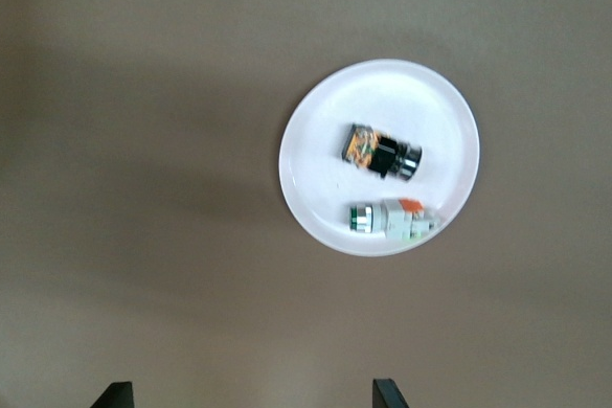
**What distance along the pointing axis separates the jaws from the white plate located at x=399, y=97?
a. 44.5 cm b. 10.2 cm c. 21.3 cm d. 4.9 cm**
c.

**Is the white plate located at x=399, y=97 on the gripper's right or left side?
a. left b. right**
b.

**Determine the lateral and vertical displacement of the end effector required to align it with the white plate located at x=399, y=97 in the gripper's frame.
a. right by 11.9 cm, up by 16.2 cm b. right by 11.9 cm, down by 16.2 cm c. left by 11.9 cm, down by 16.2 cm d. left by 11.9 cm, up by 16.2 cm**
a.

